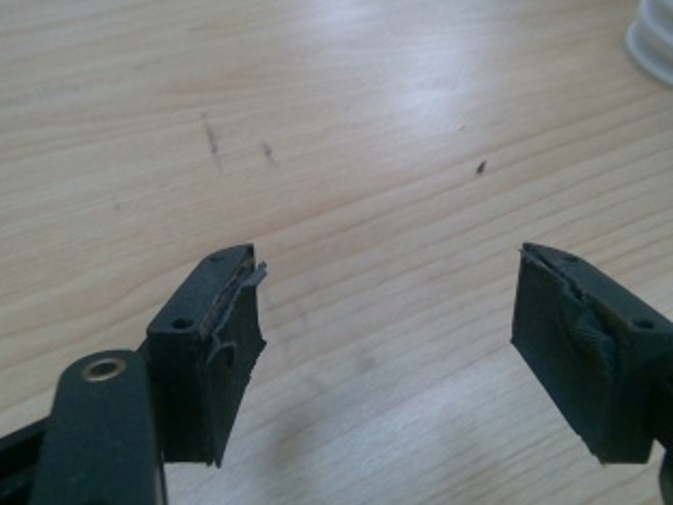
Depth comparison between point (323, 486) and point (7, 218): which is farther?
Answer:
point (7, 218)
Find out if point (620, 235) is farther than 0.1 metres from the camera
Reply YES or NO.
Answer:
YES
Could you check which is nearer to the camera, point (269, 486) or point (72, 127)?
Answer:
point (269, 486)
